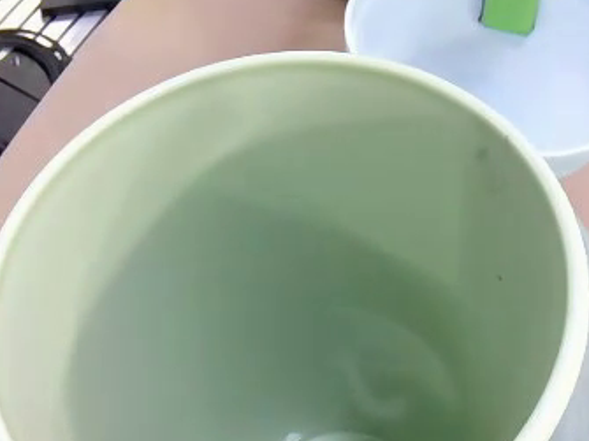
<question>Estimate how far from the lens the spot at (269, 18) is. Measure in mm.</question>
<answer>Somewhere near 572 millimeters.</answer>
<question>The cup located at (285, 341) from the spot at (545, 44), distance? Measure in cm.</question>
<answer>Around 17.7 centimeters, point to point.</answer>
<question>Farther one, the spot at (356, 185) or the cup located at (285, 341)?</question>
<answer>The cup located at (285, 341) lies farther out.</answer>
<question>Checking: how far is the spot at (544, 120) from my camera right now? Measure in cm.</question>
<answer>The spot at (544, 120) sits about 23.6 centimeters away.</answer>
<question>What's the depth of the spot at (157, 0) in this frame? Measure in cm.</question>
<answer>The camera is 56.2 centimeters from the spot at (157, 0).</answer>
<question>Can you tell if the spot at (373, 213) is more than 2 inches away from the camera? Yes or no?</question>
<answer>yes</answer>
